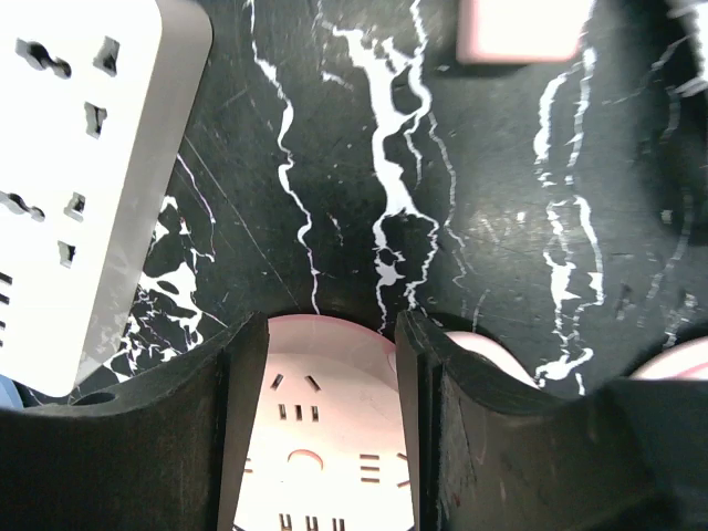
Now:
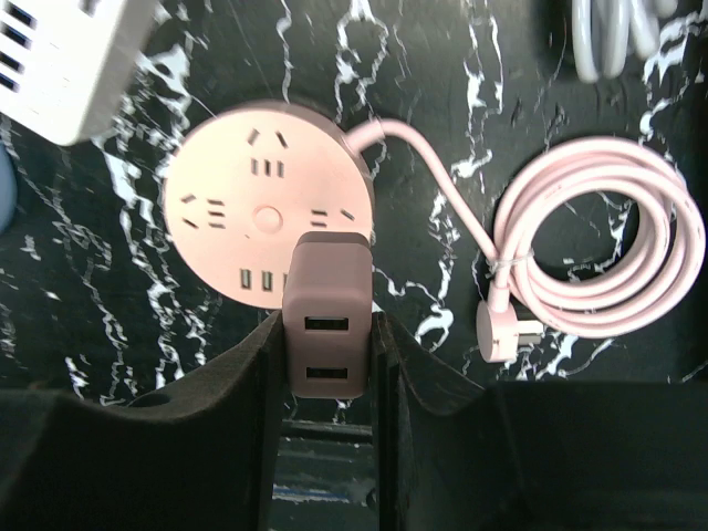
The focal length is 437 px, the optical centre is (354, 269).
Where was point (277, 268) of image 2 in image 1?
[323, 513]
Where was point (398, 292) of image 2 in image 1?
hidden
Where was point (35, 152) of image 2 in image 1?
hidden
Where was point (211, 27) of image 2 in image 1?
[216, 237]
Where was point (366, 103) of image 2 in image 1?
[417, 305]
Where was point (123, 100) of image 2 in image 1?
[129, 320]
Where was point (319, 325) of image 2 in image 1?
moved
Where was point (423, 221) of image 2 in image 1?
hidden
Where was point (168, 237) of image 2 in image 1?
hidden
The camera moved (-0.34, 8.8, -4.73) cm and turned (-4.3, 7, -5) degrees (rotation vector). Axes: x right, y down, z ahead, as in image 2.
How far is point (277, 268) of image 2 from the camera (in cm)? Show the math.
Same point in image 1: (323, 513)
Lens distortion: small
With the camera's turn undone = (323, 513) rotated by (4.3, -7, 5) degrees = (251, 470)
Parallax in y = 470 - 268 = 202 px
Pixels from centre = 470 - 269 = 201 px
Depth = (focal length * move down - pixels from centre * move ahead) / parallax = (437 * 8.8 - 201 * (-4.73)) / 202 = (3845.6 - (-950.73)) / 202 = 4796.33 / 202 = 23.7 cm
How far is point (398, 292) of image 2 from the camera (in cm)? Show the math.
Same point in image 1: hidden, so can't triangulate
Depth by eye ≈ 27.3 cm
